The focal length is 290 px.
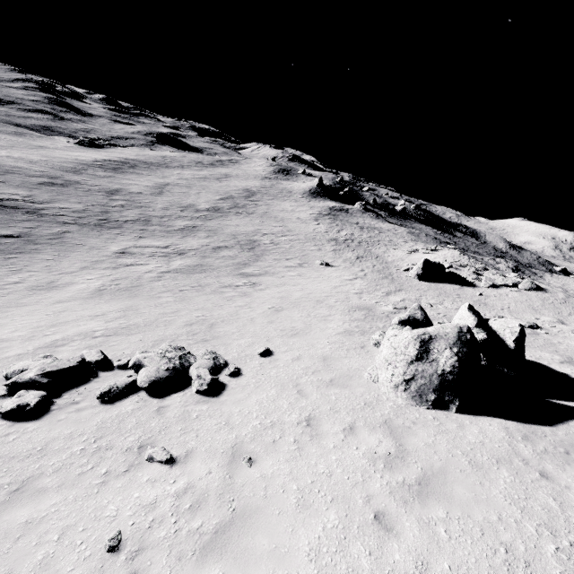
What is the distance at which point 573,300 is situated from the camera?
82.9 feet

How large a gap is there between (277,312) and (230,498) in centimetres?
1176

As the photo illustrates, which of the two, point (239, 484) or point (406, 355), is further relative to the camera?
point (406, 355)

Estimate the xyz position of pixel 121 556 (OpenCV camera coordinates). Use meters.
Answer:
(-2.65, 4.31, 4.59)

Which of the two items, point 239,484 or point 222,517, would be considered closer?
point 222,517

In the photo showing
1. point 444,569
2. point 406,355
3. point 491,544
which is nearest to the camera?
point 444,569

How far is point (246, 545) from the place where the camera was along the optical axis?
4.80 meters

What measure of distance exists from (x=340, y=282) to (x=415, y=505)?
21520 millimetres

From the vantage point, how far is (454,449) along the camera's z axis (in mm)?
7090

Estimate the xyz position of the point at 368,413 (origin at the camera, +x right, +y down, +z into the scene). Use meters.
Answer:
(2.37, 3.70, 8.38)

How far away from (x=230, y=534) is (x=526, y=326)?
68.7ft

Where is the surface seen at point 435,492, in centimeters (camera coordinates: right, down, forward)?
(305, 423, 590)

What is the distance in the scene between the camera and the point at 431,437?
7508 millimetres

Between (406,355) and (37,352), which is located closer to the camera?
(406,355)

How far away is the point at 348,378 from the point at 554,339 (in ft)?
47.5

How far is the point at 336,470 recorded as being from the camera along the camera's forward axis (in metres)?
6.36

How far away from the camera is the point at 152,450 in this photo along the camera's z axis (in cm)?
660

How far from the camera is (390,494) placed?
229 inches

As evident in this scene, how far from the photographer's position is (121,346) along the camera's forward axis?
1167 centimetres

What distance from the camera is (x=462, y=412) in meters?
8.66

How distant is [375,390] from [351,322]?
691cm

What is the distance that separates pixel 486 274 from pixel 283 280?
21.5 m

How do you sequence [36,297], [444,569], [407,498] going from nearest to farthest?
[444,569]
[407,498]
[36,297]
